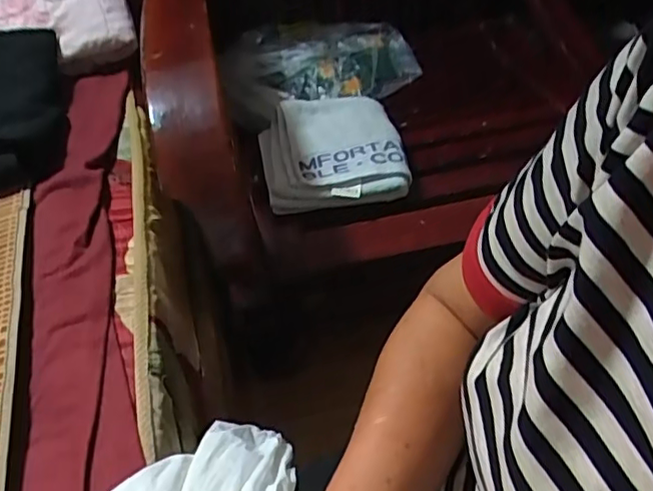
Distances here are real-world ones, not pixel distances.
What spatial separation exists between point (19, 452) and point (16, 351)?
0.090 meters

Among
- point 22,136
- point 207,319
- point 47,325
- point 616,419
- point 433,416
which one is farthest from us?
point 207,319

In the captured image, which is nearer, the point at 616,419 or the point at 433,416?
the point at 616,419

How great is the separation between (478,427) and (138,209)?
0.436 metres

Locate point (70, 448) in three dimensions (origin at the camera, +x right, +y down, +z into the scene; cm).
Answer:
(-19.7, 15.6, 46.1)

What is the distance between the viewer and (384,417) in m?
0.363

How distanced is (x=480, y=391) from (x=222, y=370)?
52.8 centimetres

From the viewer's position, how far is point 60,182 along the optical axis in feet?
2.069

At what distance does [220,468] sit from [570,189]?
332mm

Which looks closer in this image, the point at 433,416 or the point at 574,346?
the point at 574,346

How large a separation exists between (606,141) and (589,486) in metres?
0.155

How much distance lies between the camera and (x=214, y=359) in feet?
2.560

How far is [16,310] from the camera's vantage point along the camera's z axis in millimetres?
531

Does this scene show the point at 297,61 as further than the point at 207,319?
Yes

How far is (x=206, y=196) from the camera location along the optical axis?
537 mm

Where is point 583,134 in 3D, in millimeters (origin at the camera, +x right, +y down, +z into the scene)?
(127, -55, 294)

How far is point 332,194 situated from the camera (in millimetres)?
709

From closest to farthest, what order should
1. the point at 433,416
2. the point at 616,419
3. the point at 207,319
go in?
the point at 616,419 < the point at 433,416 < the point at 207,319

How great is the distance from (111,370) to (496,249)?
0.343 m

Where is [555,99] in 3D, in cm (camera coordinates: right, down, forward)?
(32.8, -20.9, 85.5)

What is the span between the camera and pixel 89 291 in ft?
1.799

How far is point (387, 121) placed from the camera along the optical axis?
0.759 metres

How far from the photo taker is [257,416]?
87.7 cm
